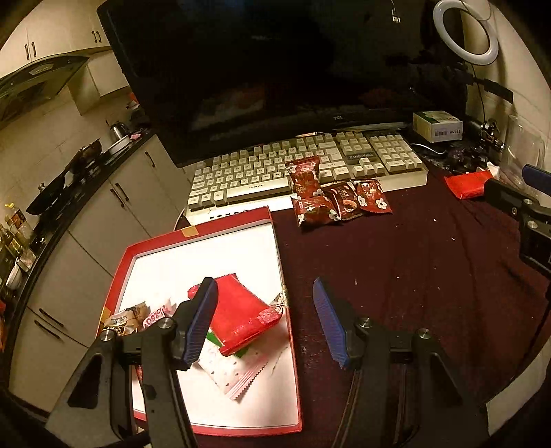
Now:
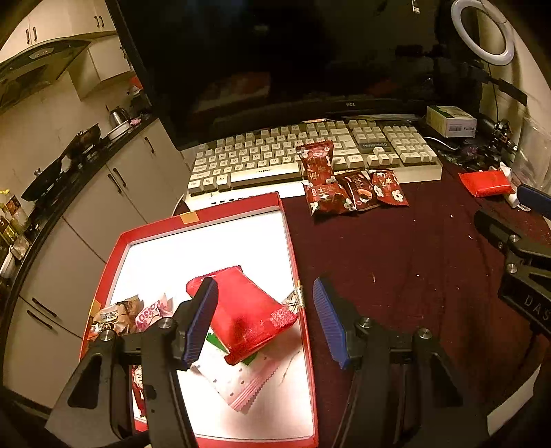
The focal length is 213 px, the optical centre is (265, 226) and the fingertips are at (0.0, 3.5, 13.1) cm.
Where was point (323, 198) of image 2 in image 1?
[309, 210]
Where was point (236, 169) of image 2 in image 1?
[231, 185]
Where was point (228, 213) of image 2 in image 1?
[224, 226]
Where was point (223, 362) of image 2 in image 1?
[219, 354]
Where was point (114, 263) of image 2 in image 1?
[121, 274]
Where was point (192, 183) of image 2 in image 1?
[191, 199]
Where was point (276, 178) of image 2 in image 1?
[267, 192]
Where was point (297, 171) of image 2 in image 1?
[287, 185]
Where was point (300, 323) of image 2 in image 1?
[286, 321]
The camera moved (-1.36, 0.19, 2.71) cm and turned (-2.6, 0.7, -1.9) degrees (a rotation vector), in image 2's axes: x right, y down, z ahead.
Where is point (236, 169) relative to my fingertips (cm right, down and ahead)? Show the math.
Same point in image 1: (231, 185)
Lens distortion: small
Without the rotation = (231, 185) rotated by (2.6, -0.7, 1.9) degrees = (230, 174)
Shift in x = 230 - 236 = -6 px, too small to triangulate
Depth by eye ~ 32.3 cm
Right of the camera ~ -4.6 cm
Down from the camera ~ -9.0 cm
From the fingertips = (right, down, depth) - fingertips = (-4.6, -9.0, 32.3) - (0.0, 3.5, 13.1) = (-4.6, -12.5, 19.2) cm
Between the fingers? no
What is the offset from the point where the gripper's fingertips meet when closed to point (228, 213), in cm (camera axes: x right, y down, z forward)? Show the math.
Same point in image 1: (224, 226)
Lens distortion: small
Without the rotation = (224, 226) rotated by (2.6, -0.7, 1.9) degrees = (221, 215)
Shift in x = 221 - 228 = -7 px, too small to triangulate
Depth by eye ~ 27.4 cm
Right of the camera = (x - centre x) * depth / focal length = (228 - 265) * 27.4 / 213 = -4.8 cm
Down from the camera = (y - centre y) * depth / focal length = (213 - 226) * 27.4 / 213 = -1.7 cm
From the fingertips = (right, down, depth) - fingertips = (-4.8, -1.7, 27.4) - (0.0, 3.5, 13.1) = (-4.8, -5.2, 14.3) cm
Between the fingers? no
